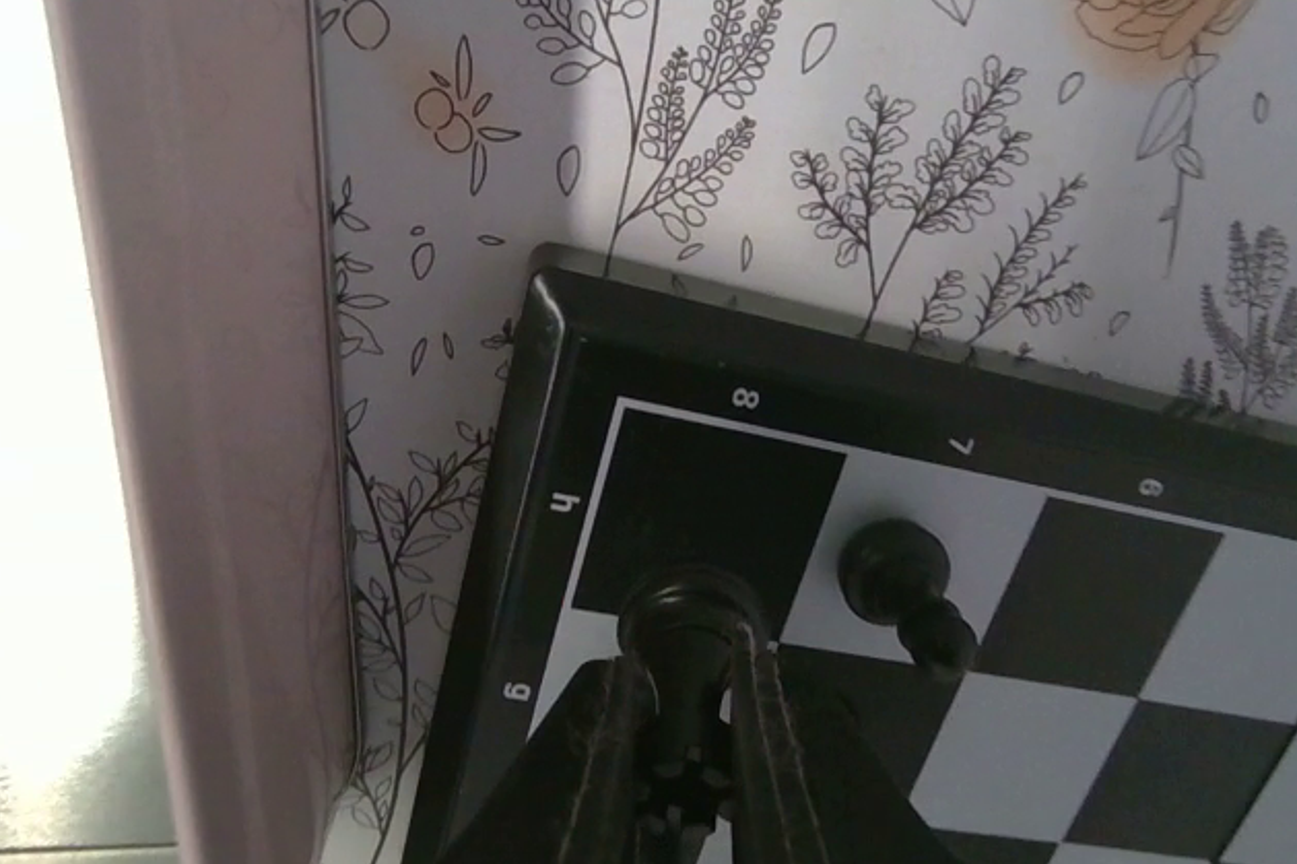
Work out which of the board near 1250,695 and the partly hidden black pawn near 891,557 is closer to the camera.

partly hidden black pawn

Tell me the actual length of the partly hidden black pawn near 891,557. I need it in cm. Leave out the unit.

2.3

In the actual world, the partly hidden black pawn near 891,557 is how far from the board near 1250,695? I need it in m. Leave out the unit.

0.076

